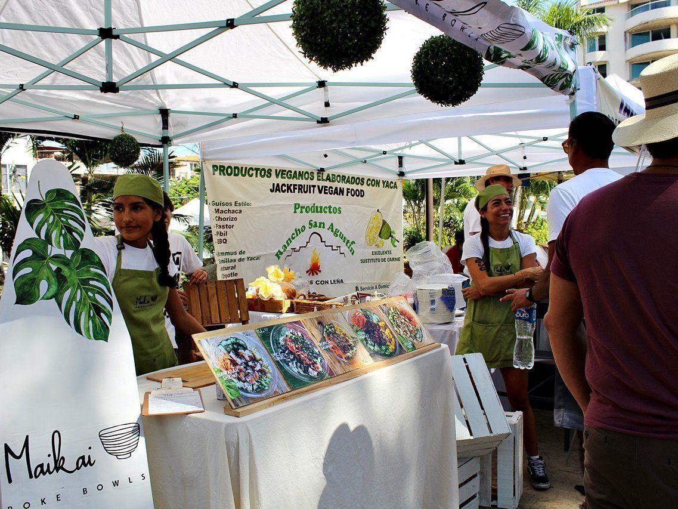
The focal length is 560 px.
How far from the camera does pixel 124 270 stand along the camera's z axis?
2.55 m

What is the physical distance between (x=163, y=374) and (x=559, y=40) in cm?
325

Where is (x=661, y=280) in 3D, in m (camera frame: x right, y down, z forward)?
(0.74, 0.06, 1.30)

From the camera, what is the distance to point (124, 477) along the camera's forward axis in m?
1.86

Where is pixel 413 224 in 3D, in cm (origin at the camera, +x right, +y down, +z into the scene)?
(303, -121, 2299)

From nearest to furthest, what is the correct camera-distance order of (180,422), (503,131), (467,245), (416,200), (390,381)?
(180,422)
(390,381)
(467,245)
(503,131)
(416,200)

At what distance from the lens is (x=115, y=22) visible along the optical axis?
14.6 feet

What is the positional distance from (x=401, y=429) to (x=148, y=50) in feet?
10.8

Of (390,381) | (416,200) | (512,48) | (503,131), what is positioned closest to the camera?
(390,381)

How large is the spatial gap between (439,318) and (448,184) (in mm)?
19203

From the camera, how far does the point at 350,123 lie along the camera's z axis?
18.9 ft

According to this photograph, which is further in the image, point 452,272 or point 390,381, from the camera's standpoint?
point 452,272

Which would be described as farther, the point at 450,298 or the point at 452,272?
the point at 452,272

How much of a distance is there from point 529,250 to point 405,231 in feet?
58.0

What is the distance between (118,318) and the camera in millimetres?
2113

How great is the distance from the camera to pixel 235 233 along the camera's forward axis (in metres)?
6.80

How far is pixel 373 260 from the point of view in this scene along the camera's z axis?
8719 mm

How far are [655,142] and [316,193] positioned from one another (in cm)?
659

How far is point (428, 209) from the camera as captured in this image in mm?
11485

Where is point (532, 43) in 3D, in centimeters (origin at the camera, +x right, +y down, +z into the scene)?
(102, -111, 297)

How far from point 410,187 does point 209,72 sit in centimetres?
1814

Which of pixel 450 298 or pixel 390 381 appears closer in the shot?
pixel 390 381

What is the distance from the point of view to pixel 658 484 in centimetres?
128
